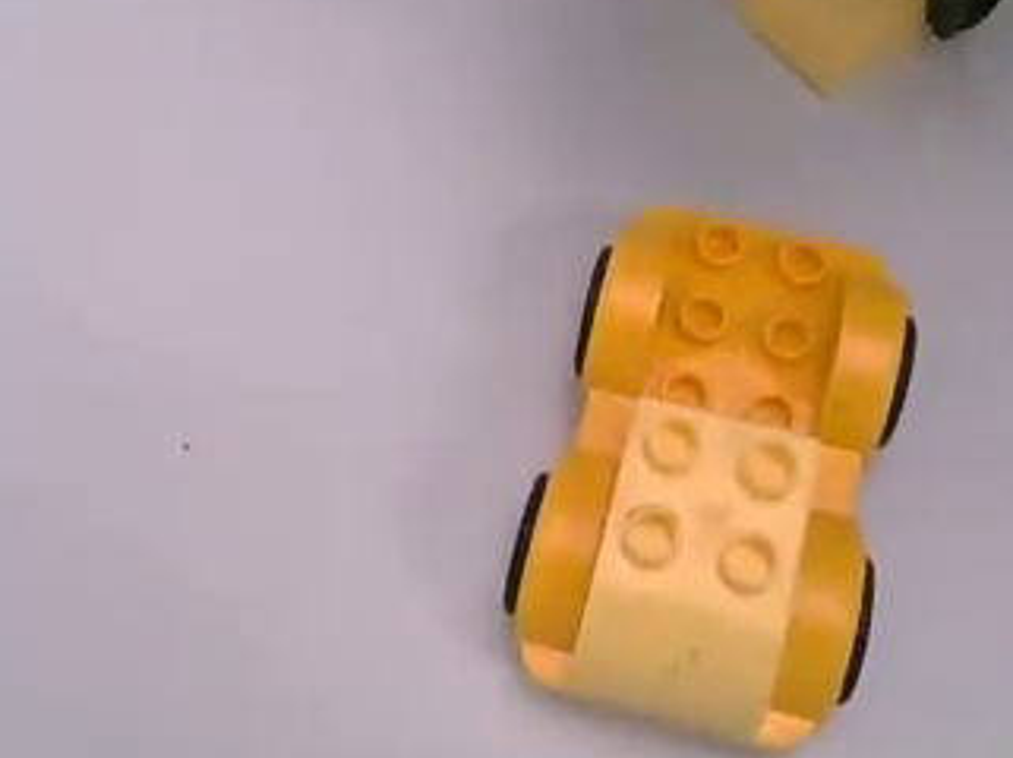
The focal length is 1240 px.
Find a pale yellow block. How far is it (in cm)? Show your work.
Pixel: (705, 525)
Edge pixels: (658, 714), (739, 422)
Size in pixels = √((739 - 658)² + (714 - 422)²) = 303 px
Actual size ≈ 4.9 cm
Depth = focal length · actual size / size in pixels = 1240 · 4.9 / 303 = 20.1 cm
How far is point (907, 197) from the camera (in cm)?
26.5
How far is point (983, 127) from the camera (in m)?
0.272
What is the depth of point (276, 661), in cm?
22.8
